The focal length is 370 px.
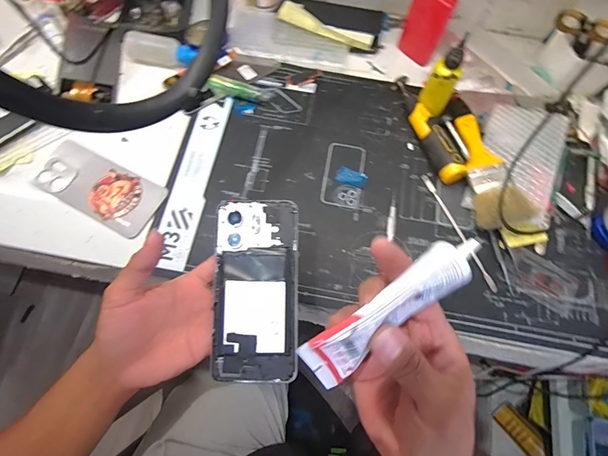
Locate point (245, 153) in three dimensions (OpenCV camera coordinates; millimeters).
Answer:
(-76, -96, 481)

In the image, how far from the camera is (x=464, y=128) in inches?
19.41

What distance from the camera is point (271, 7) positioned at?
1.845 ft

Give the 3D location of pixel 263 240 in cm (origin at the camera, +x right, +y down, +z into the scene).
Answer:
(-3.8, 1.1, 34.8)

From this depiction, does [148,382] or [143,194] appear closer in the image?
[148,382]

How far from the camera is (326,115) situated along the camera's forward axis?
1.675ft

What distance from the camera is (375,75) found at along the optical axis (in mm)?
549

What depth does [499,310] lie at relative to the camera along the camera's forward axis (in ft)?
1.383

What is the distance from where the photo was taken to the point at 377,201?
465 millimetres

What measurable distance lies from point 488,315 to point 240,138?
0.368 metres

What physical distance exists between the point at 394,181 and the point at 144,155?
336 millimetres

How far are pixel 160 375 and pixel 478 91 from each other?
1.795ft

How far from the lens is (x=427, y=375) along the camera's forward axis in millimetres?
227

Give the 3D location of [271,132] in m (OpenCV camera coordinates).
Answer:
(-0.043, -0.128, 0.498)

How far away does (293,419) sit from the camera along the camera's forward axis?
2.081 ft

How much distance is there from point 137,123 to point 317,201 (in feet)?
0.847

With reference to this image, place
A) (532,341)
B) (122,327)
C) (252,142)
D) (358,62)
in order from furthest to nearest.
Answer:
1. (358,62)
2. (252,142)
3. (532,341)
4. (122,327)

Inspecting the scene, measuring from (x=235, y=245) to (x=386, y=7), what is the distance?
0.493 meters

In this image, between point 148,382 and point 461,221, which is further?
point 461,221

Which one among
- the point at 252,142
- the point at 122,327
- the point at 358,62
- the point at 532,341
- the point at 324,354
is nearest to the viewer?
the point at 324,354

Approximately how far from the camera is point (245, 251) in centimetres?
34.5

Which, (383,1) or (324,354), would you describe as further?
(383,1)

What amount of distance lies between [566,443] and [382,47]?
899 millimetres
